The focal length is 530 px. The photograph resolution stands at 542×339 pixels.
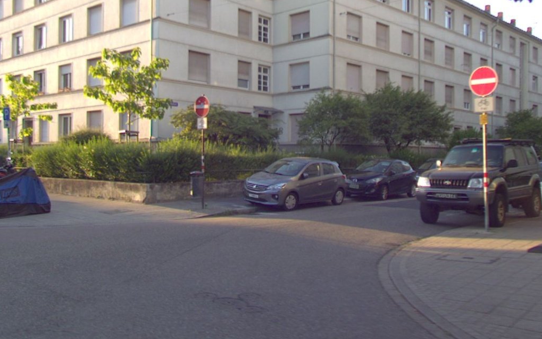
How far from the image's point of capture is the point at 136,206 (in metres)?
15.5

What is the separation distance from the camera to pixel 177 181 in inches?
666

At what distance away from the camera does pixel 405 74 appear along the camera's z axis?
37107 millimetres

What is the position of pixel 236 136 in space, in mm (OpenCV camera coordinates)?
(-1509, -1408, 22997)

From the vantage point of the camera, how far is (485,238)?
9983mm

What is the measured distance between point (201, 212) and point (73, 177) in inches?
264

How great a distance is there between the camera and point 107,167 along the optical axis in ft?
57.0

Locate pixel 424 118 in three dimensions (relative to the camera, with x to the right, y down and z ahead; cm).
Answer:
(822, -265, 2858)

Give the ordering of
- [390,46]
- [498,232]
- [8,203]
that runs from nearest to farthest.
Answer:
[498,232], [8,203], [390,46]

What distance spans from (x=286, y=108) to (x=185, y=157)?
16.7 metres

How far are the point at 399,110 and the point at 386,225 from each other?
56.8ft

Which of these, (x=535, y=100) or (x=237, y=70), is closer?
(x=237, y=70)

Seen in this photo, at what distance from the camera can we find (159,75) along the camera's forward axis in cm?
2199

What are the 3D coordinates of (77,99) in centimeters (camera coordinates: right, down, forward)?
(-1174, -414, 3169)

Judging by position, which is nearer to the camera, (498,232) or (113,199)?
(498,232)

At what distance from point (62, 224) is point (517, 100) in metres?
51.1

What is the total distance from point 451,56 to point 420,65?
571 centimetres

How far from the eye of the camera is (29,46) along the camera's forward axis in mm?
35761

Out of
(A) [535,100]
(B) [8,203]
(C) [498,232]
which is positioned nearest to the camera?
(C) [498,232]

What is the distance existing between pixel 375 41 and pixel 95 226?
26.8 metres

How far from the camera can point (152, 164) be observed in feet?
53.0

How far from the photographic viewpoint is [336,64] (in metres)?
31.2

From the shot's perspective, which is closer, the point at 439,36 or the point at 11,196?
the point at 11,196
